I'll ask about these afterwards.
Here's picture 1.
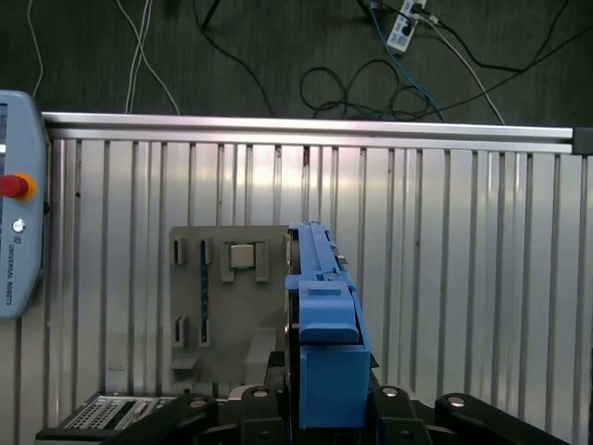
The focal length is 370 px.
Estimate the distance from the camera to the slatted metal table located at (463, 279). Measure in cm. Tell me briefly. Depth: 52.1cm.
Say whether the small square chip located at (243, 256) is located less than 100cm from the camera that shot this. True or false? true
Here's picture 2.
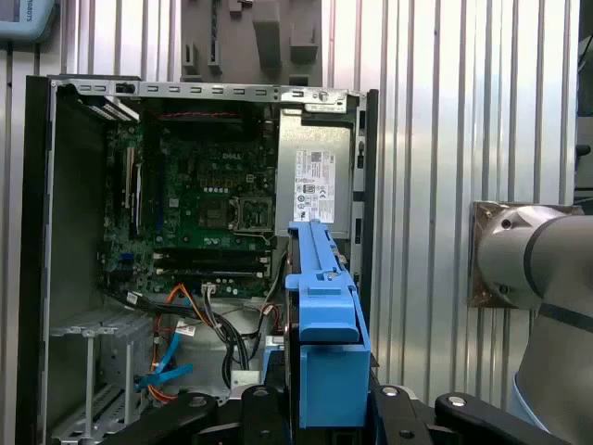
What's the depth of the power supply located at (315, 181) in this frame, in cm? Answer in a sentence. That's 39.0cm.
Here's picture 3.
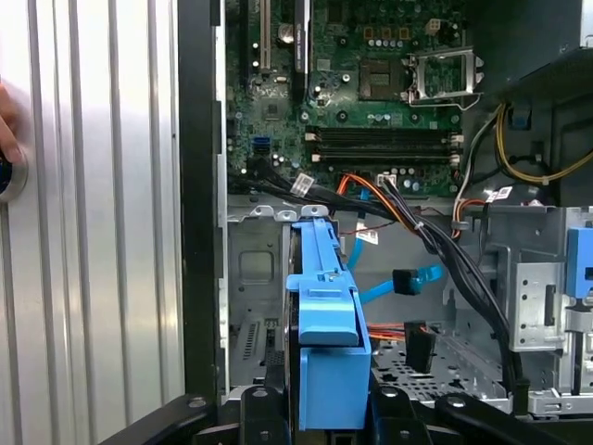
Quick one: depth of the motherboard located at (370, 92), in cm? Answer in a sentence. I'd say 37.4cm.
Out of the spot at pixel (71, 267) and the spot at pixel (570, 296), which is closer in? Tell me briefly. Should be the spot at pixel (570, 296).
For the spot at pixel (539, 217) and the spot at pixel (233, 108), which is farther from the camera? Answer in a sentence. That would be the spot at pixel (233, 108).
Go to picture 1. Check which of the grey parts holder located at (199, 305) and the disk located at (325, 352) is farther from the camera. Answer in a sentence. It's the grey parts holder.
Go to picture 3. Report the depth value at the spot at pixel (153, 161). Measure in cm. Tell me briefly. Depth: 38.9cm.
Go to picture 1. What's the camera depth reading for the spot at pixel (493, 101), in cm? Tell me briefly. Somewhere near 136.6cm.
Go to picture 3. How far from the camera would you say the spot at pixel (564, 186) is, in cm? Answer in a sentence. It's about 37.9cm away.
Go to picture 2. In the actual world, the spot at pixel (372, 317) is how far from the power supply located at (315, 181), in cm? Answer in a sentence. It comes to 26.3cm.
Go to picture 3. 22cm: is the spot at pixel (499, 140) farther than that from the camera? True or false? true
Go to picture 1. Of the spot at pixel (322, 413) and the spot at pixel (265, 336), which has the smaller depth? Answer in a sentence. The spot at pixel (322, 413) is nearer the lens.
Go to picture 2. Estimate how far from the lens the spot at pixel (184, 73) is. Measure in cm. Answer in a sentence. The spot at pixel (184, 73) sits about 51.8cm away.
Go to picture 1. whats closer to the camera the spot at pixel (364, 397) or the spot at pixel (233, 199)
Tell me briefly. Closer: the spot at pixel (364, 397)
